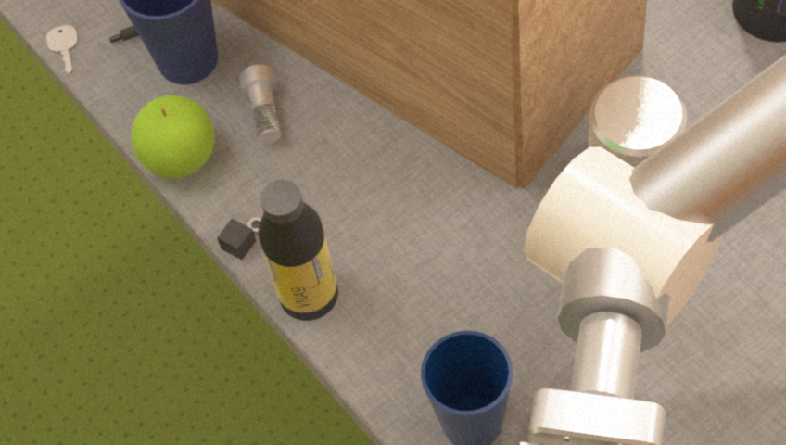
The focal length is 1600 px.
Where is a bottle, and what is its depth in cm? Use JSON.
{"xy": [297, 252], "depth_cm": 119.2}
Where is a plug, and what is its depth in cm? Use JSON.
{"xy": [124, 34], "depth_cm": 143.4}
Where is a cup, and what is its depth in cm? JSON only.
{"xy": [468, 386], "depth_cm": 122.6}
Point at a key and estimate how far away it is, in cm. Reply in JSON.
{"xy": [63, 43], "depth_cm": 144.3}
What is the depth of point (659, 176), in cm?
108.0
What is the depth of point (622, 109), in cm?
123.0
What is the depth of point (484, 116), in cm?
126.9
